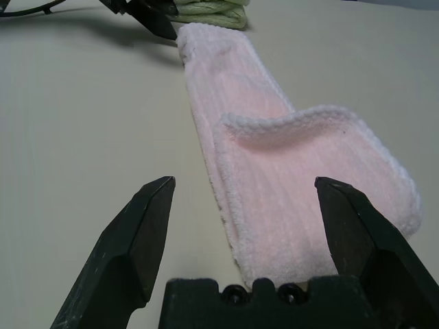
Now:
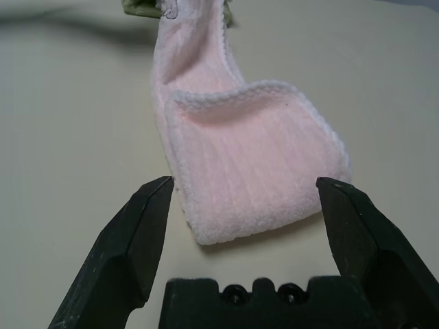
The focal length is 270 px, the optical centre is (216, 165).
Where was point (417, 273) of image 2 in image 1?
on the gripper
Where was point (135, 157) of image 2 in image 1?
[179, 183]
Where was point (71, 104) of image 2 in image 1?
[112, 121]
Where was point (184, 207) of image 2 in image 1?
[232, 242]
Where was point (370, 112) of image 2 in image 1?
[420, 136]
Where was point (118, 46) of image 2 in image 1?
[157, 58]
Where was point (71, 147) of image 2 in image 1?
[113, 169]
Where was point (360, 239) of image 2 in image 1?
on the gripper
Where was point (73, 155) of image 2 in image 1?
[115, 178]
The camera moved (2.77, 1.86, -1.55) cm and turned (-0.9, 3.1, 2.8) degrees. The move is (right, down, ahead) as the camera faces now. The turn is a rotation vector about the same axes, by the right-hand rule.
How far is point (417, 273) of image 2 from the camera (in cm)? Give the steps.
In image 1: it moves with the camera, so can't triangulate
Estimated depth ≈ 6.7 cm
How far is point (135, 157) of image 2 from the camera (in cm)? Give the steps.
In image 1: (179, 183)
Lens distortion: small
Corrected for the turn = (179, 183) rotated by (0.9, -3.1, -2.8) degrees = (165, 181)
Disparity in x = 165 - 135 = 30 px
Pixels from centre = 165 - 216 = -51 px
Depth = (focal length × move right - pixels from centre × move ahead) / disparity = (270 × 2.77 - (-51) × (-1.55)) / 30 = (747.9 - 79.05) / 30 = 668.85 / 30 = 22.3 cm
